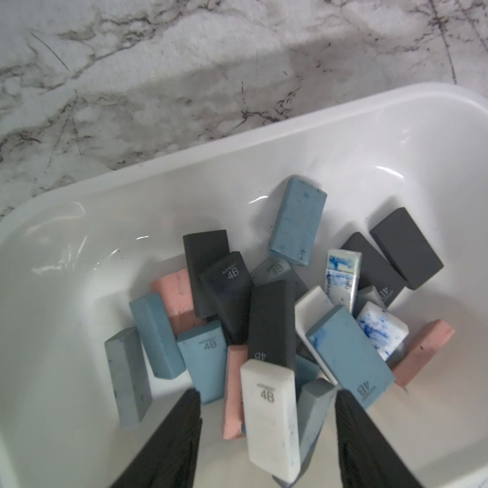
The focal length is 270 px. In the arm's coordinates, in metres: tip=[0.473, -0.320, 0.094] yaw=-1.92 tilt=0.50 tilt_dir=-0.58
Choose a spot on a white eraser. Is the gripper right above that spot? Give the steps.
White eraser: pixel (272, 427)
Going straight down, the gripper lands at: (256, 374)
Error right in the image ≈ 0.006 m
Error up in the image ≈ -0.020 m
Image right, in the arm's axes = (cos(yaw), sin(yaw)) = (cos(-1.92), sin(-1.92)) = (-0.342, -0.940)
Image up, in the arm's axes = (-sin(yaw), cos(yaw)) = (0.940, -0.342)
Move = error right × image right + error up × image up = 0.006 × (-0.342, -0.940) + (-0.020) × (0.940, -0.342) = (-0.021, 0.001) m
New position = tip + move = (0.473, -0.320) + (-0.021, 0.001) = (0.452, -0.319) m
Length of the move = √((-0.021)² + 0.001²) = 0.021 m
Lined up (within 0.02 m)? 0.021 ≥ 0.02, so no
